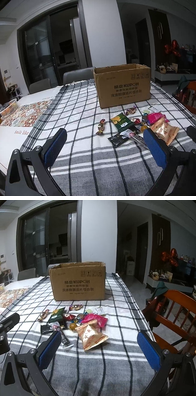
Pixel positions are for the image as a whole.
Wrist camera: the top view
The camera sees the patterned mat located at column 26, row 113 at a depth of 50.9 centimeters.
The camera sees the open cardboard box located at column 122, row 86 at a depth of 35.1 centimeters.
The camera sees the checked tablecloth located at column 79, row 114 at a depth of 39.0 centimeters.
